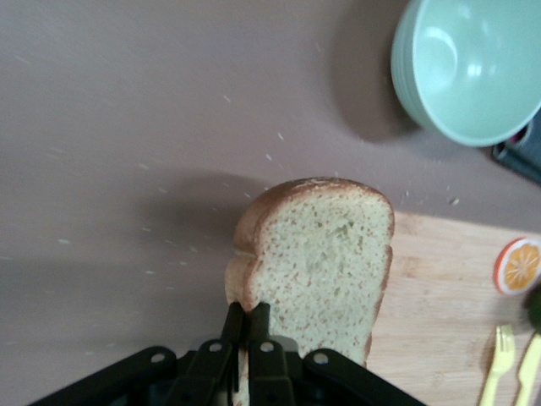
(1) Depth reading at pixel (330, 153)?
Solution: 0.25 metres.
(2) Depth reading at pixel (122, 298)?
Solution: 0.23 metres.
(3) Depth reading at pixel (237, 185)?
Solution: 0.24 metres.
